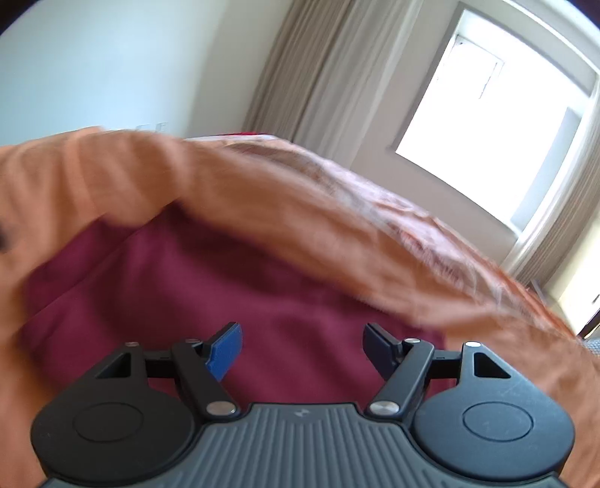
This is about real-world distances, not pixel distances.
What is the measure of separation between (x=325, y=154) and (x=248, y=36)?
1.298m

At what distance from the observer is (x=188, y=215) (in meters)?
0.333

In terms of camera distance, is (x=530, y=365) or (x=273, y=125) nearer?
(x=530, y=365)

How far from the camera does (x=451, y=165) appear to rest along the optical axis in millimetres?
2156

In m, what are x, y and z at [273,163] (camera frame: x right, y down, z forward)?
(-0.059, -0.195, 0.521)

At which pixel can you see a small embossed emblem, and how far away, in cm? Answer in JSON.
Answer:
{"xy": [300, 413], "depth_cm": 5.6}

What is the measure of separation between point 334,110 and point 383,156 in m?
0.602

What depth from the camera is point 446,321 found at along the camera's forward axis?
38.1cm

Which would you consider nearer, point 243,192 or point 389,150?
point 243,192

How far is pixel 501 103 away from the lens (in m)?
1.731

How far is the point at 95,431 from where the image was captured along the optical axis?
40mm

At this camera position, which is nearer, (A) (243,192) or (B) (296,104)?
(A) (243,192)

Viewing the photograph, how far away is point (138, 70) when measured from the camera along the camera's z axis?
1174 mm

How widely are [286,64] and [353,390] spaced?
271.8 cm

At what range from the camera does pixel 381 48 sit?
176.3 centimetres

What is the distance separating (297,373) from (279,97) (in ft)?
8.642

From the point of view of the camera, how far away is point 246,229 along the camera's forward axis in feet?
1.122

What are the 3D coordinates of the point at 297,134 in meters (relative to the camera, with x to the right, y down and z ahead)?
(-0.060, -1.205, 2.417)
